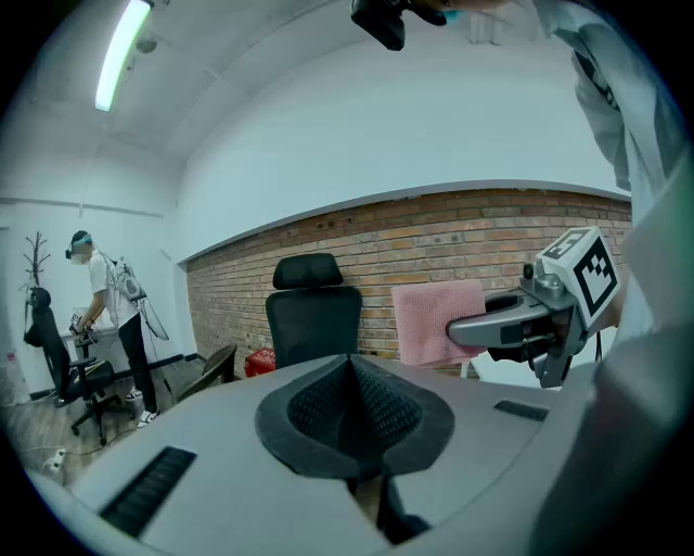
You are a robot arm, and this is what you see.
The extra depth of the spot at [239, 326] over the spot at [395, 328] is 58.1 centimetres.
The picture puts the spot at [367, 361] at a depth of 9.7 centimetres.
The spot at [311, 301] sits 89.8 centimetres from the camera.
The z-distance from the camera to the spot at [429, 235] is 75.2 centimetres.
Between the spot at [393, 197] and the spot at [213, 155], the one that lies farther from the camera is the spot at [213, 155].
